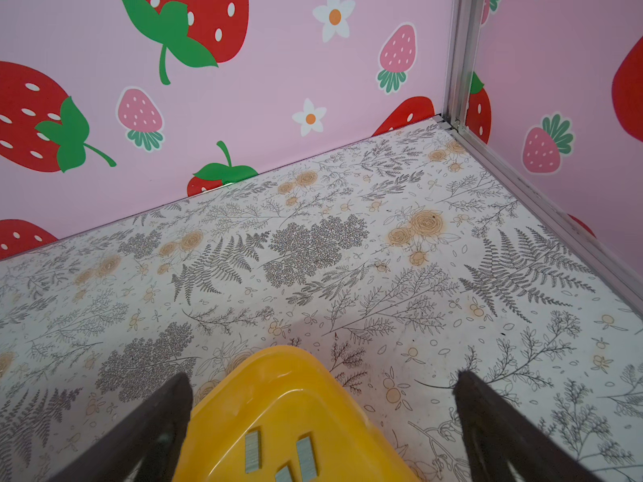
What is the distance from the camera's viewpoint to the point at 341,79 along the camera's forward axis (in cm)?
46.6

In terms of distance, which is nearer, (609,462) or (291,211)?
(609,462)

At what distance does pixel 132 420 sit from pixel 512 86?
527mm

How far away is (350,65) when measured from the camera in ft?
1.484

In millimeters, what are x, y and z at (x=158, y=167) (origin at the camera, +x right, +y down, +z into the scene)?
(-307, -130, 509)

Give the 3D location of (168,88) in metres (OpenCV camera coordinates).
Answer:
(-0.245, -0.229, 0.429)

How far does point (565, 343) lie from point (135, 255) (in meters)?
0.575

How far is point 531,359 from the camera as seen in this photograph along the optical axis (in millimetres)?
241

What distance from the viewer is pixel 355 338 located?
28.8cm

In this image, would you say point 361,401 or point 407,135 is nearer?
point 361,401

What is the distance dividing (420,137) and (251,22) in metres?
0.320

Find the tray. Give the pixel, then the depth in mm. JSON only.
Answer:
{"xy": [276, 376], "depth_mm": 249}

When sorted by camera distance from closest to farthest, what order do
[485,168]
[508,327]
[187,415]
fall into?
1. [187,415]
2. [508,327]
3. [485,168]

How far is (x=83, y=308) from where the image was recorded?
408 millimetres

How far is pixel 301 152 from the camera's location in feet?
1.777

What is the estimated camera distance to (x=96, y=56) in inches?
15.19

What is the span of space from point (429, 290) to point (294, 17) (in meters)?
0.409

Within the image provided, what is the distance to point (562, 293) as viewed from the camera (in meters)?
0.268
